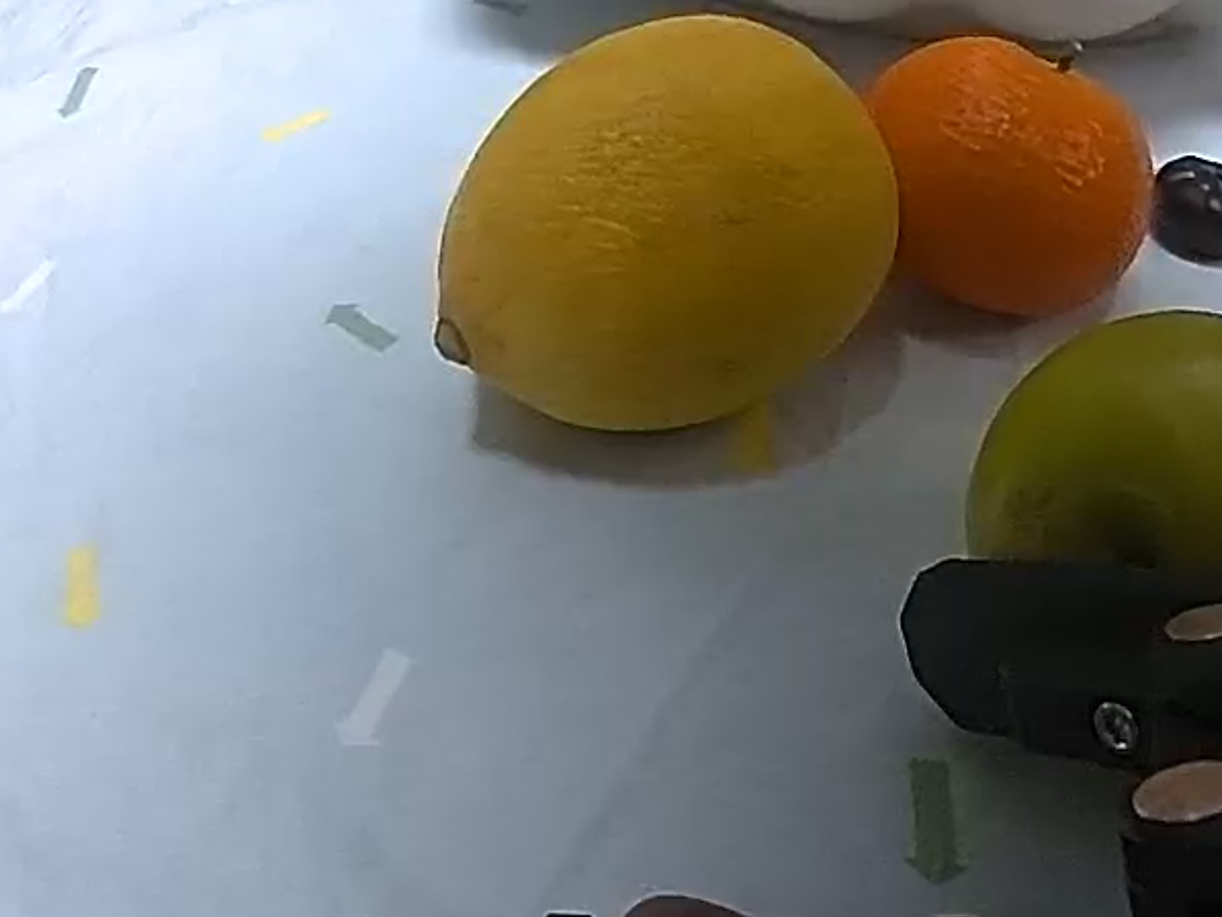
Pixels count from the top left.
- If the robot was trying to centre the green apple seen at (1163,441), did its aim overshoot to the right?
(A) yes (B) no
- B
- Someone behind the camera has a finger on the lemon seen at (674,228). Should I tell them to slide it right or left to reach the green apple seen at (1163,441)?
(A) left (B) right
- B
- If I tell someone standing where the camera is to look right of the dark blueberry seen at (1208,209) to find the lemon seen at (674,228), is that correct advice?
(A) no (B) yes
- A
- In a depth map where nearer surfaces are rendered brighter, which of the green apple seen at (1163,441) or the dark blueberry seen at (1208,209) would appear brighter?
(A) the green apple (B) the dark blueberry
- A
